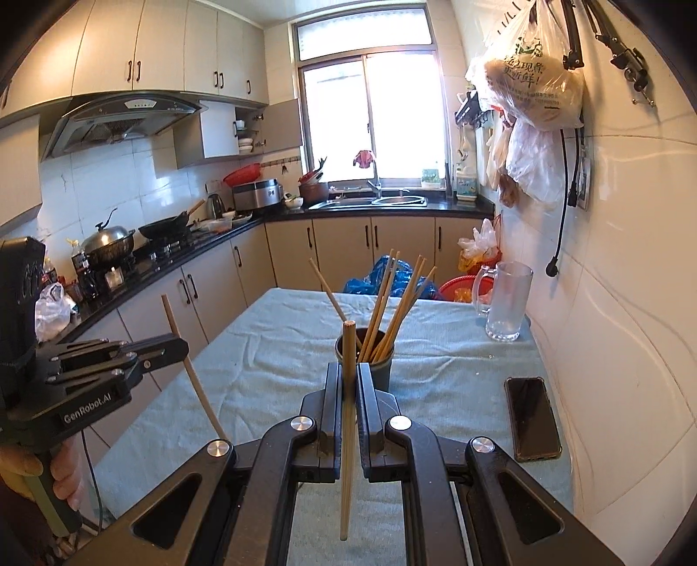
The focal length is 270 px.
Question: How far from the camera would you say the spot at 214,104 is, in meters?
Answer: ~1.275 meters

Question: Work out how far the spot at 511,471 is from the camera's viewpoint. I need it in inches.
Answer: ~2.0 inches

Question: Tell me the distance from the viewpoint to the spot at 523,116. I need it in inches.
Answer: ~14.9 inches

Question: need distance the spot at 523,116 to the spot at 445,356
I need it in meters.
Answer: ~0.557 meters

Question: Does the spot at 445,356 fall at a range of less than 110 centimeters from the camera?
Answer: yes

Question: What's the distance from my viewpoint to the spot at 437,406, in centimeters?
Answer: ~37.2 centimeters

